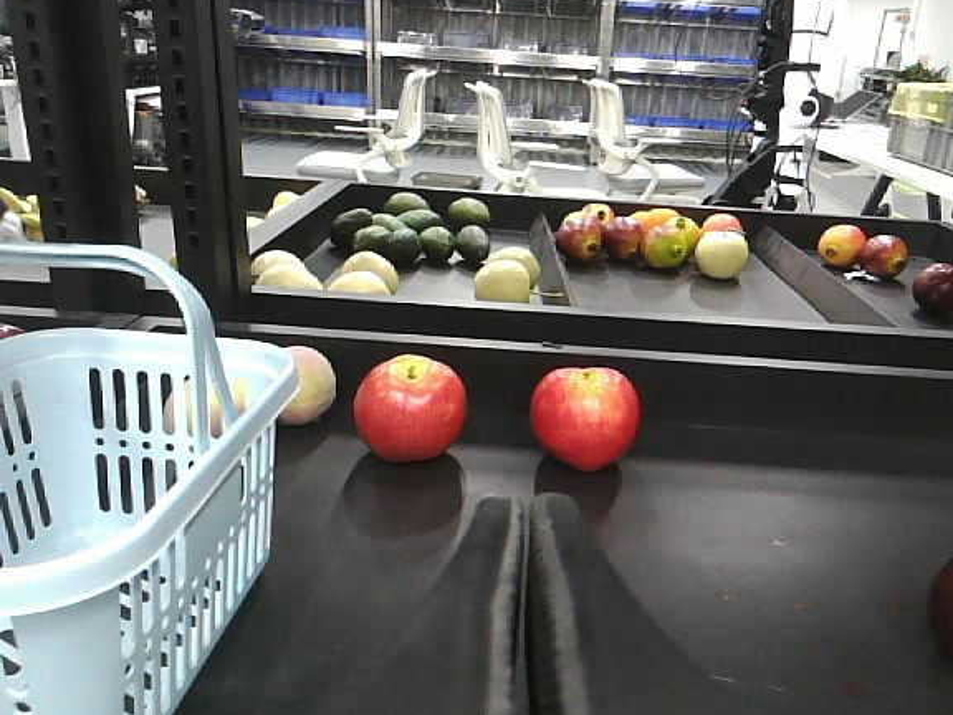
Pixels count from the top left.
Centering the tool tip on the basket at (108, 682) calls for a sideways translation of 18 cm left.
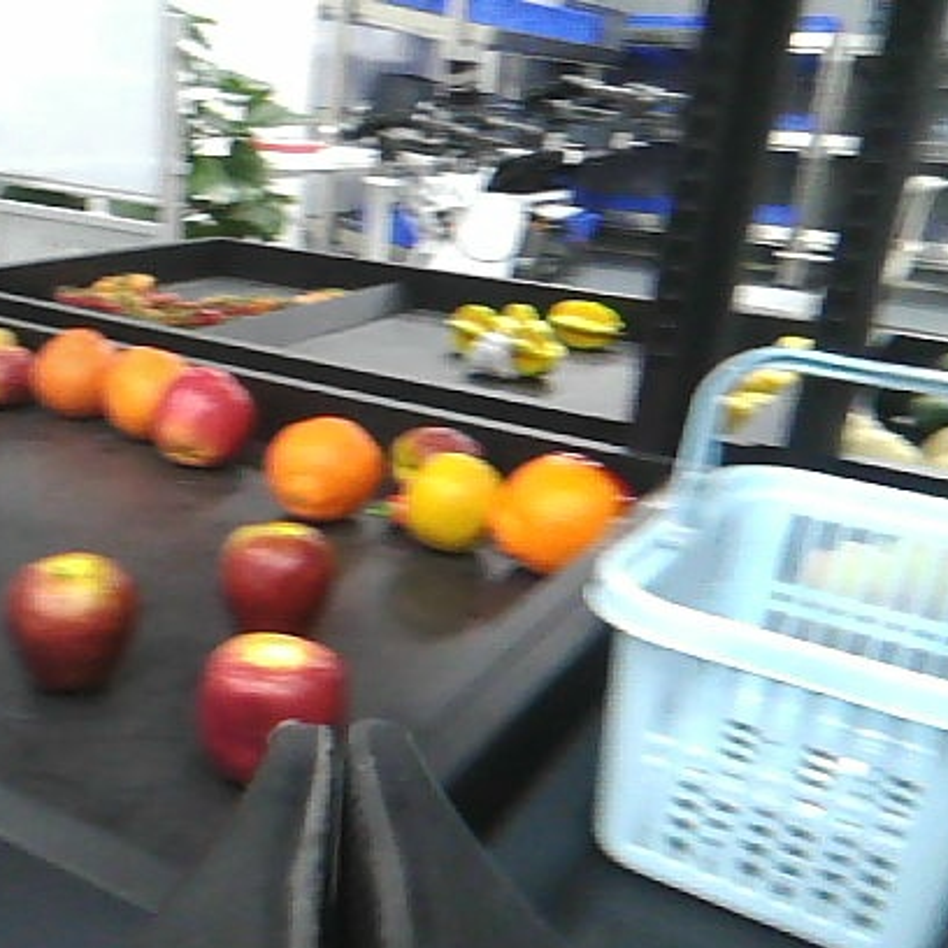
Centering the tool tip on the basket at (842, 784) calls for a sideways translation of 22 cm right.
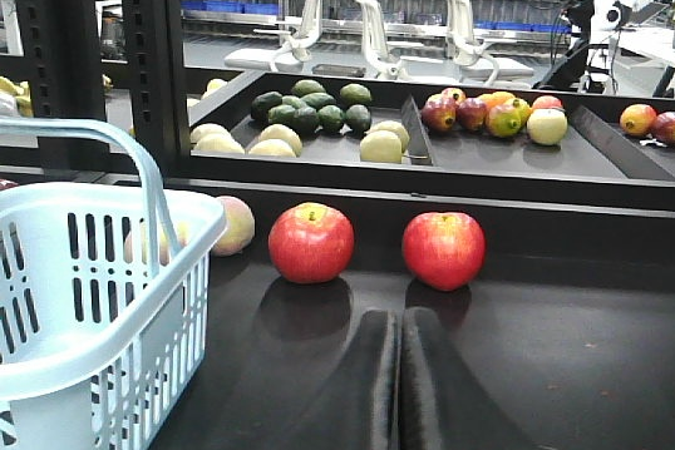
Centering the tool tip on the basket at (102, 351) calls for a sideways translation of 16 cm left.
